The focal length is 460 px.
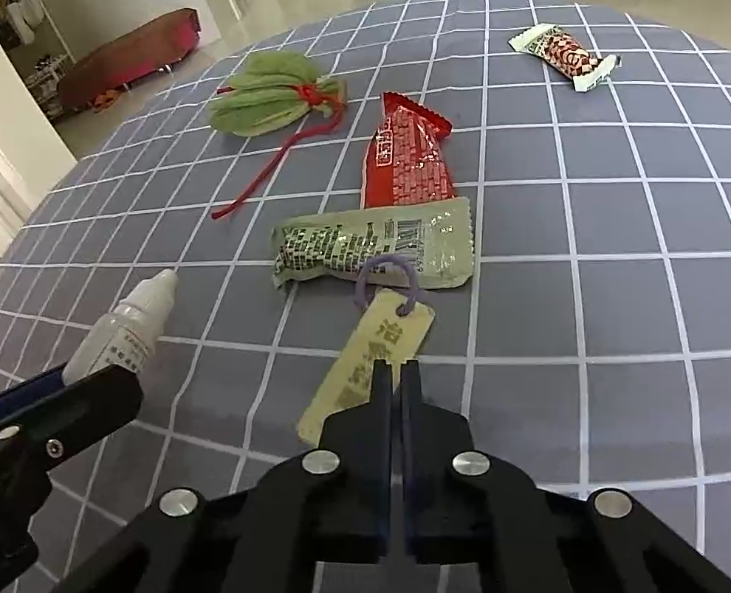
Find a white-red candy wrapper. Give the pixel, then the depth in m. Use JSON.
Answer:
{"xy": [566, 55], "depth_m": 0.198}

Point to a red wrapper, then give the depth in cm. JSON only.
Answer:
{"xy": [408, 151], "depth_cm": 17.8}

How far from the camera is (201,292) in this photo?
0.179 metres

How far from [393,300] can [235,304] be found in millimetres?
62

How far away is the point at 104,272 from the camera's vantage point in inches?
8.27

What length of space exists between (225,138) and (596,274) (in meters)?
0.215

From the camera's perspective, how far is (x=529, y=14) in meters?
0.248

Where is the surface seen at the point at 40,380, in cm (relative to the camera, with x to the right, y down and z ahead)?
(-10.6, 2.9, 12.0)

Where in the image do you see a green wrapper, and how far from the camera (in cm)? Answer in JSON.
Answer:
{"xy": [374, 243], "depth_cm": 15.9}

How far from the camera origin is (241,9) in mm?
3093

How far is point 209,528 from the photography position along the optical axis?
65 mm

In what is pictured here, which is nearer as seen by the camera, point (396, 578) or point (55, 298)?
point (396, 578)

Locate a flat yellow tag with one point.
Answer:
(365, 359)

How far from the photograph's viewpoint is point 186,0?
2434 millimetres

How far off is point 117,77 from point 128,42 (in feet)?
0.861

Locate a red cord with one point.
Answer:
[265,170]

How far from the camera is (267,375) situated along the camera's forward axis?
5.76 inches

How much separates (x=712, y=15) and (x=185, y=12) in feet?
10.293

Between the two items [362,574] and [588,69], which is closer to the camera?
[362,574]

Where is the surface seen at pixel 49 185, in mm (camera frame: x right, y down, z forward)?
(-1220, -393, 1402)

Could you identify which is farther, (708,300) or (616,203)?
(616,203)

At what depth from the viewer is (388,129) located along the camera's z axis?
0.187m
